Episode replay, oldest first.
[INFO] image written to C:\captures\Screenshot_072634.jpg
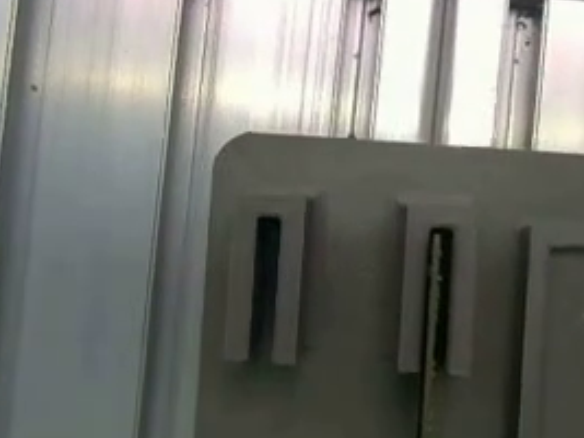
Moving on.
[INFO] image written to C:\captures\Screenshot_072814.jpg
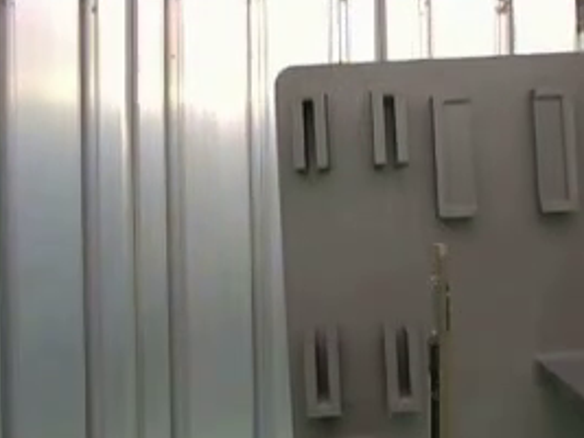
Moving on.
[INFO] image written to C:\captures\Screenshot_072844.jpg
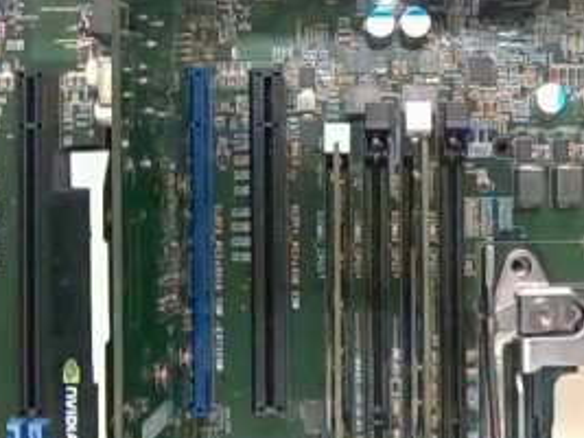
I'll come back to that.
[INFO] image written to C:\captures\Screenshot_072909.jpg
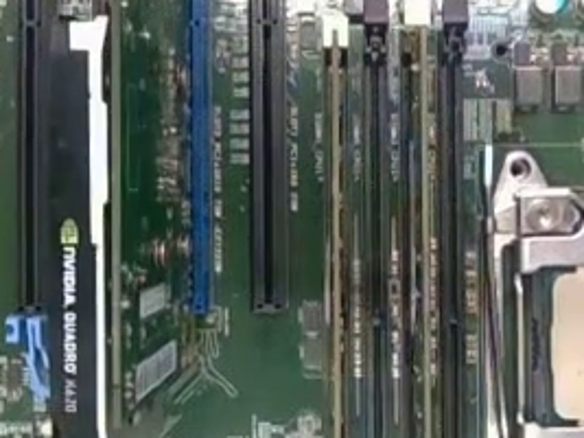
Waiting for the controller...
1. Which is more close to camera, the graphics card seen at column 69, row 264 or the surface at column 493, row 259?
The graphics card seen at column 69, row 264.
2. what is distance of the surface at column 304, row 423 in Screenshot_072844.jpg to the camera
About 9.3 inches.
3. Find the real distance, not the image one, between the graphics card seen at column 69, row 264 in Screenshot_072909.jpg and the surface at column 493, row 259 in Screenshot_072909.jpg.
About 4.4 inches.
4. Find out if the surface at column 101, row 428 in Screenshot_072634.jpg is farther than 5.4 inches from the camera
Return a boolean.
True
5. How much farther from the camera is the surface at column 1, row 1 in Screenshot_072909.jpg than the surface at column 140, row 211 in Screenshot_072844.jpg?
2.4 inches.
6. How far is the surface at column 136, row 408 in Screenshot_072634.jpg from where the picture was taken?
About 8.4 inches.
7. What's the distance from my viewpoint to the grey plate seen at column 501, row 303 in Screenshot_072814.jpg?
About 15.8 inches.
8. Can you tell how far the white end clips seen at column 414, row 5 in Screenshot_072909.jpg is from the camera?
About 8.4 inches.
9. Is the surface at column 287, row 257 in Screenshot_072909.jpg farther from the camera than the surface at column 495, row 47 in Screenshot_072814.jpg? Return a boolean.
False
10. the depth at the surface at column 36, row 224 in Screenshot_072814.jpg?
About 16.7 inches.
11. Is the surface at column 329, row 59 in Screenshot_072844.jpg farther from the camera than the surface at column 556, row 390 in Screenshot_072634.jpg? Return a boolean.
True
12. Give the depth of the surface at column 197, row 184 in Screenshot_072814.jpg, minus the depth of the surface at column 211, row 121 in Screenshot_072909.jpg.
7.2 inches.
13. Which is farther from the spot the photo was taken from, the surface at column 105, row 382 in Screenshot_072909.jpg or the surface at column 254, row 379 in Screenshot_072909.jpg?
The surface at column 254, row 379 in Screenshot_072909.jpg.
